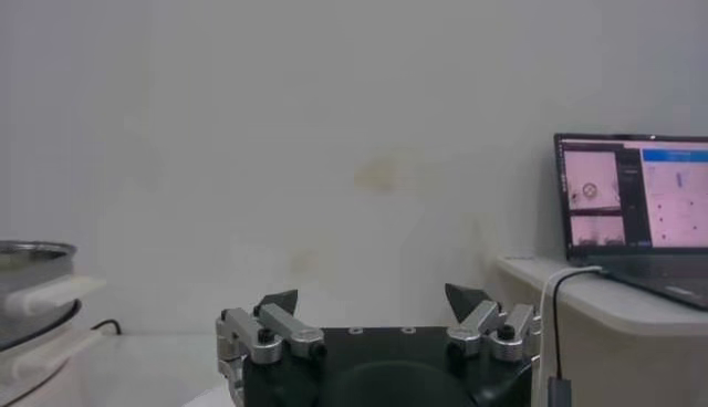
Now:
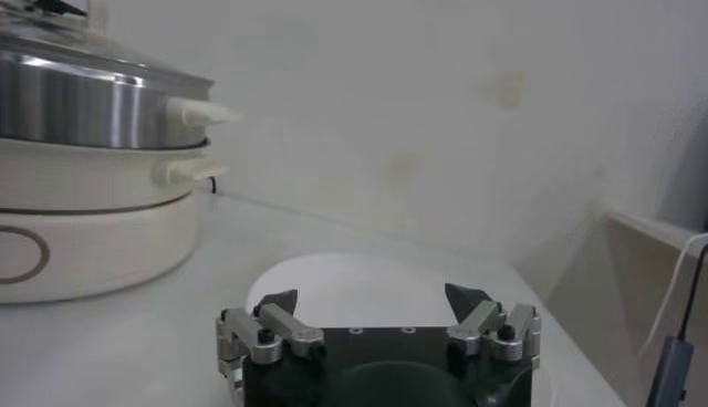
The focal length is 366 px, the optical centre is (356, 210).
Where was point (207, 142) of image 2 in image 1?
[78, 306]
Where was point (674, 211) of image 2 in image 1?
[547, 249]
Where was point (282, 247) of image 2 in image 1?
[186, 384]
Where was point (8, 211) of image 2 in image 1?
out of view
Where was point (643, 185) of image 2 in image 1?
[515, 233]
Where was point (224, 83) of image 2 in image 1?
[112, 224]
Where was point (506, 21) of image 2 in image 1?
[360, 123]
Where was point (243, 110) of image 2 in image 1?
[136, 245]
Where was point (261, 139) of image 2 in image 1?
[159, 270]
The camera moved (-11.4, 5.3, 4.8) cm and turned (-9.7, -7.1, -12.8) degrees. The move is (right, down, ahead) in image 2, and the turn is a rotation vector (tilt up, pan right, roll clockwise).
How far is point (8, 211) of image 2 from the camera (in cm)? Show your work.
Same point in image 1: out of view, so can't triangulate
Depth by eye ≈ 29.1 cm
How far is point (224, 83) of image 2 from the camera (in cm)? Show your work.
Same point in image 1: (112, 224)
Lens distortion: small
Without the rotation = (112, 224) rotated by (9.7, 7.1, 12.8) degrees = (178, 116)
Parallax in x = 178 − 224 = -46 px
Pixels from centre = 178 − 356 = -178 px
Depth = (focal length × move right − pixels from centre × move ahead) ÷ parallax = (366 × (-11.4) − (-178) × 4.8) ÷ (-46) = (-4172.4 − (-854.4)) ÷ (-46) = -3318 ÷ (-46) = 72.1 cm
